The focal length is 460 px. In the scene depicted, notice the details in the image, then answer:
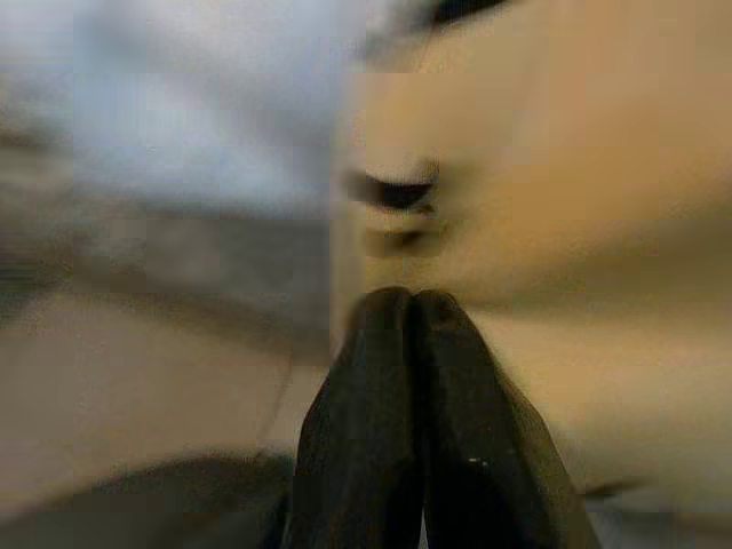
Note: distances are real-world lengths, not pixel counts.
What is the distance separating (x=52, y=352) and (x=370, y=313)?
103.3cm

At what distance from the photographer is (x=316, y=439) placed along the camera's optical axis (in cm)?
6.2

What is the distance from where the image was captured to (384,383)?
64 millimetres

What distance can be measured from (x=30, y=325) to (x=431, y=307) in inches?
43.37

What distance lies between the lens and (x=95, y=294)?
0.687m

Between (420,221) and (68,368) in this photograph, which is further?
(68,368)

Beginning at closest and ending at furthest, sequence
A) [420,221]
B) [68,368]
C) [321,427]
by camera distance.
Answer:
1. [321,427]
2. [420,221]
3. [68,368]

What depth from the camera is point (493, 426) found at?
61 millimetres

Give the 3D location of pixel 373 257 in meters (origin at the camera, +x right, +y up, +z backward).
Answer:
(0.001, 0.003, -0.093)

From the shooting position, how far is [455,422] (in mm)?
61

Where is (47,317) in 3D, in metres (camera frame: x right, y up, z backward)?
(-0.645, -0.089, -0.926)

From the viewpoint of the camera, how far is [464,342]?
74 millimetres

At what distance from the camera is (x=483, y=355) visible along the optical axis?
7.2 centimetres

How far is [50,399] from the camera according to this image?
87.0cm

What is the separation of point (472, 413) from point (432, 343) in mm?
15

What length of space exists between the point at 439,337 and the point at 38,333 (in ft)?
3.556

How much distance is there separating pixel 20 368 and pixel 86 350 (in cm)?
15.7

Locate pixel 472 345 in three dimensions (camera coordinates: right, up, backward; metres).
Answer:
(0.017, -0.012, -0.073)

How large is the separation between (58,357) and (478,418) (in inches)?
40.91

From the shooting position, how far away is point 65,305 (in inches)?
36.22

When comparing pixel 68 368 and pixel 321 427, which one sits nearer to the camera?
pixel 321 427

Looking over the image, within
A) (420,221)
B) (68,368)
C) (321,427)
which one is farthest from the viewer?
(68,368)
